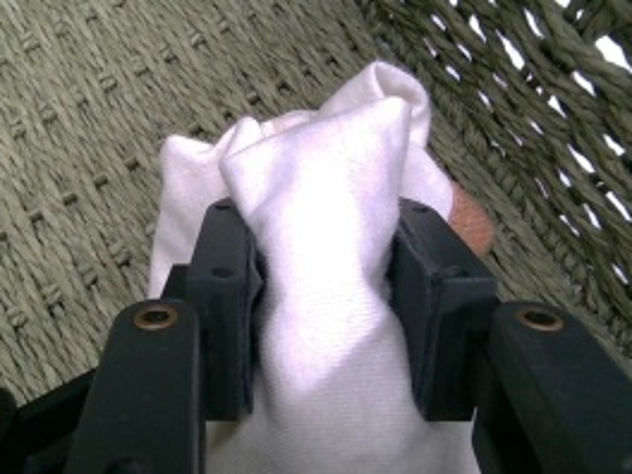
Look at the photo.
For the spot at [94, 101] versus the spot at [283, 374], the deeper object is the spot at [94, 101].
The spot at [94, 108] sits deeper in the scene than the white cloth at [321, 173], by 5 centimeters.
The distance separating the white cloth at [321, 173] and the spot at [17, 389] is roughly 10 centimeters.
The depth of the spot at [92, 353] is 13 centimeters.
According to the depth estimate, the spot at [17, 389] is 13 centimeters from the camera.
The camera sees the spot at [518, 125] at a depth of 13 centimeters.
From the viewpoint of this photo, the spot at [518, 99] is 12 centimeters away.
